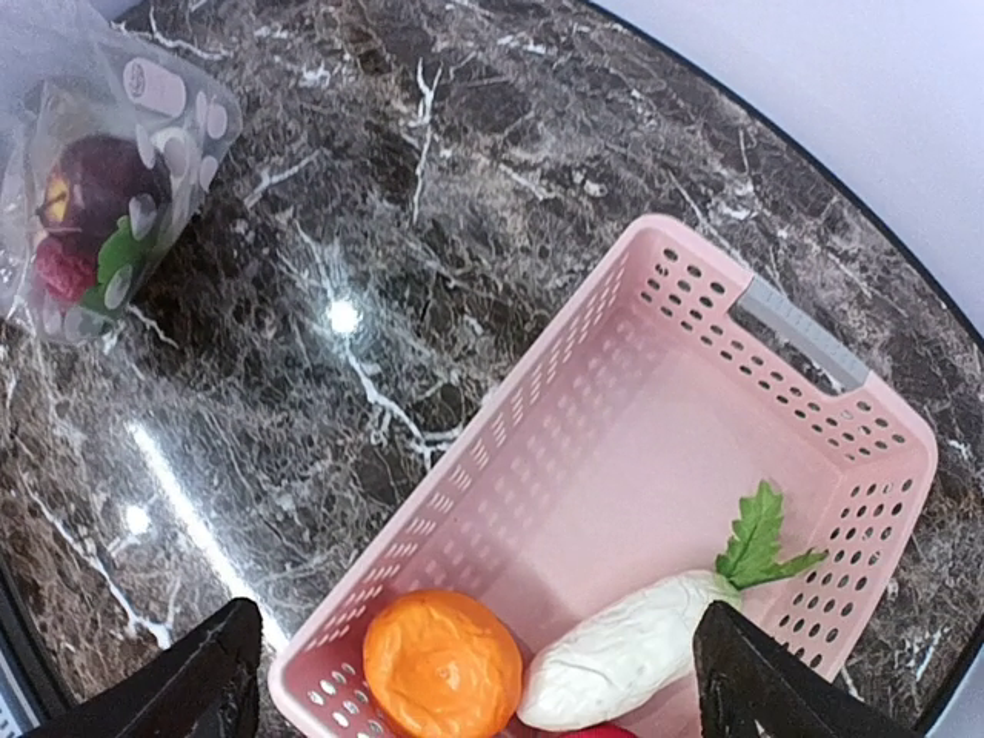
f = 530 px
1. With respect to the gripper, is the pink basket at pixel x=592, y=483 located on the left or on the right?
right
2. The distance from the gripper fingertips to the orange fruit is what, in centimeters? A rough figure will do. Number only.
15
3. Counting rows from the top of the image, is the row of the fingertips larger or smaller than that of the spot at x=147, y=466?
larger
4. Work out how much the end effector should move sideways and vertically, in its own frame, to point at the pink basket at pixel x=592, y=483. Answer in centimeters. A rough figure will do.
right: 6; down: 9
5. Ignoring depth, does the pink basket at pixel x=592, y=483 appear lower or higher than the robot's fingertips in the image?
higher
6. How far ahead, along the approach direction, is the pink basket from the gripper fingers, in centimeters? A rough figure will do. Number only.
17
